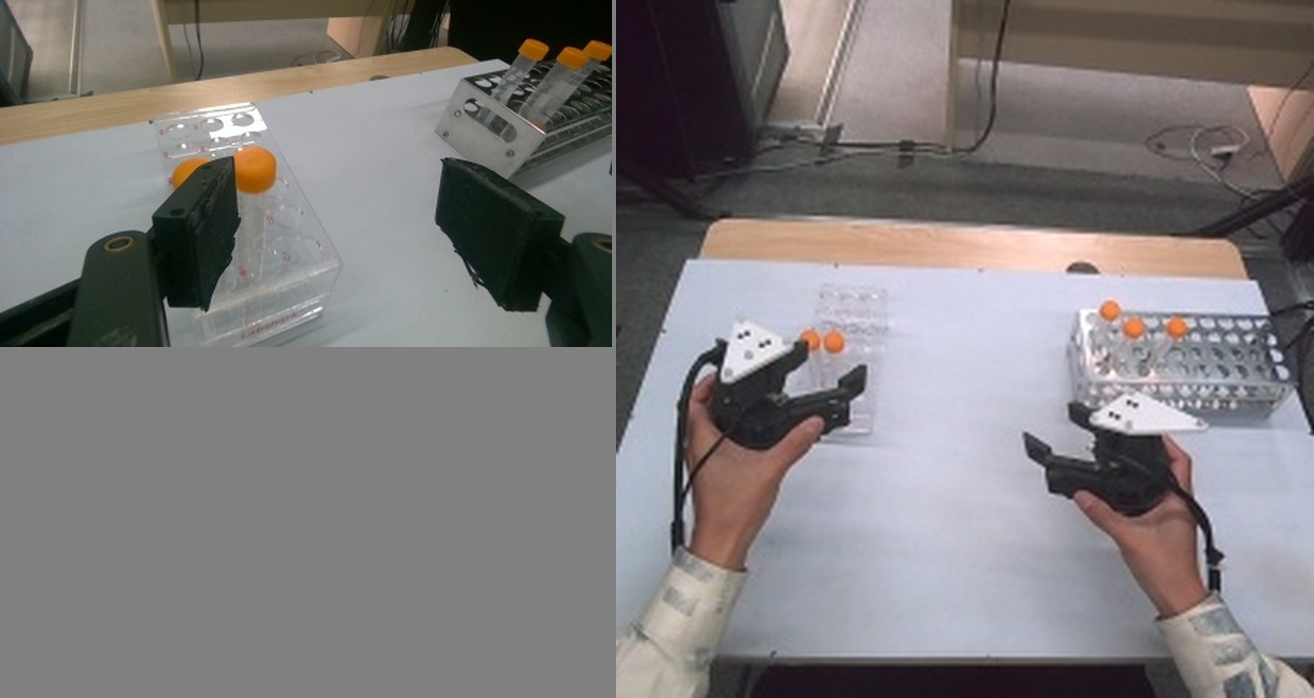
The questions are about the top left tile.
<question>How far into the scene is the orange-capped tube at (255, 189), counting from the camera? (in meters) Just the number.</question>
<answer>0.142</answer>
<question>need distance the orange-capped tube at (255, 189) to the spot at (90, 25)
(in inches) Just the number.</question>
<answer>97.5</answer>
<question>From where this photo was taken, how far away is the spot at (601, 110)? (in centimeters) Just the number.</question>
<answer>32.1</answer>
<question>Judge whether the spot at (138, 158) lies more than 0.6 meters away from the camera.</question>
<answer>no</answer>
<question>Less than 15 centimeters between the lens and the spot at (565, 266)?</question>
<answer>yes</answer>
